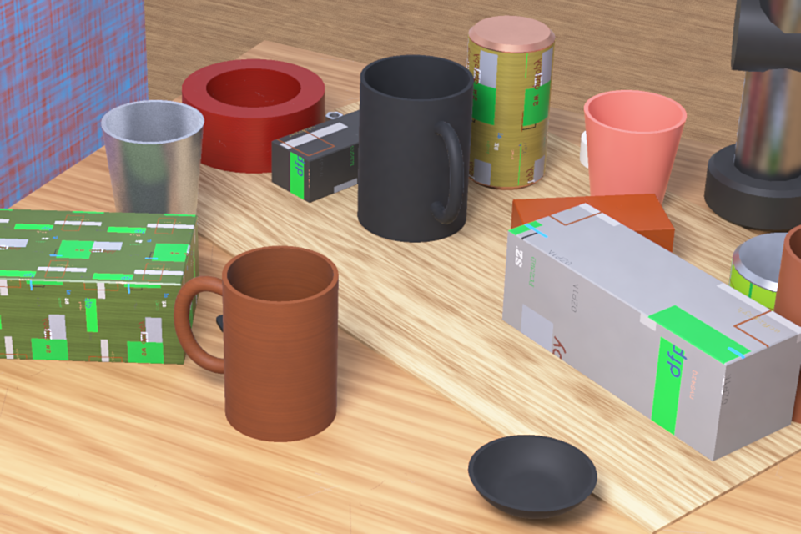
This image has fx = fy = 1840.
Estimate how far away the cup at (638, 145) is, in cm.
135.5
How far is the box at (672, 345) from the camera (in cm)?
121.6
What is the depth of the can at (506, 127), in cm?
140.9
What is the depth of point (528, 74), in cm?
138.5
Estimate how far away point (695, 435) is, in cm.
113.5
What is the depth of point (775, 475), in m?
1.124
